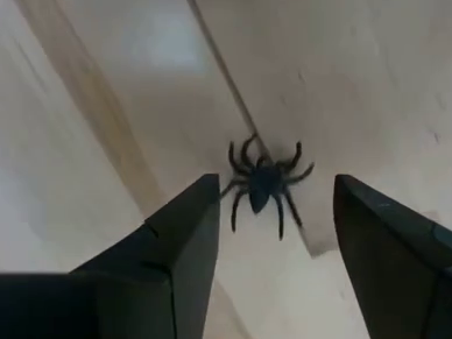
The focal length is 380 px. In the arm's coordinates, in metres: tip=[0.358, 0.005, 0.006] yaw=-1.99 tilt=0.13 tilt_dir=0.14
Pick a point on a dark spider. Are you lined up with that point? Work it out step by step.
Dark spider: at (263, 179)
Spot straight below the gripper: (285, 182)
Gap right in the picture: about -0.007 m
Gap up in the picture: about 0.001 m
Picture right, in the arm's axes = (cos(yaw), sin(yaw)) = (cos(-1.99), sin(-1.99)) = (-0.407, -0.913)
Picture up, in the arm's axes = (-sin(yaw), cos(yaw)) = (0.913, -0.407)
Move = gap right * picture right + gap up * picture up = -0.007 * (-0.407, -0.913) + 0.001 * (0.913, -0.407) = (0.004, 0.006) m
Goal = tip + move = (0.358, 0.005) + (0.004, 0.006) = (0.362, 0.011) m
Length of the move = sqrt(0.004^2 + 0.006^2) = 0.007 m
Lined up (within 0.02 m)? 0.007 < 0.02, so yes
